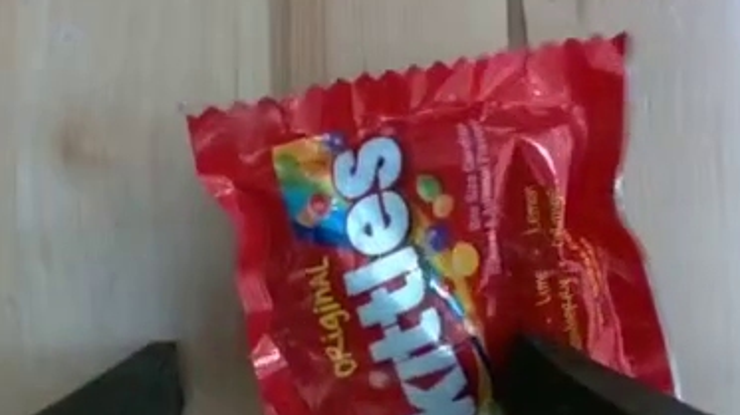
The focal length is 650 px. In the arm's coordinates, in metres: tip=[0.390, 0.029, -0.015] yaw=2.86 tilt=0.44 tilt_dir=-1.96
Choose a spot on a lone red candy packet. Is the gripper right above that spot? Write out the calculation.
Lone red candy packet: at (415, 298)
Spot straight below the gripper: (363, 374)
Offset right in the picture ≈ 0.005 m
Offset up in the picture ≈ 0.012 m
Picture right, in the arm's axes = (cos(yaw), sin(yaw)) = (cos(2.86), sin(2.86)) = (-0.961, 0.278)
Picture up, in the arm's axes = (-sin(yaw), cos(yaw)) = (-0.278, -0.961)
Move = offset right * picture right + offset up * picture up = 0.005 * (-0.961, 0.278) + 0.012 * (-0.278, -0.961) = (-0.008, -0.010) m
Target = tip + move = (0.390, 0.029) + (-0.008, -0.010) = (0.382, 0.019) m
Distance to move = sqrt((-0.008)^2 + (-0.010)^2) = 0.013 m
Lined up (within 0.02 m)? 0.013 < 0.02, so yes
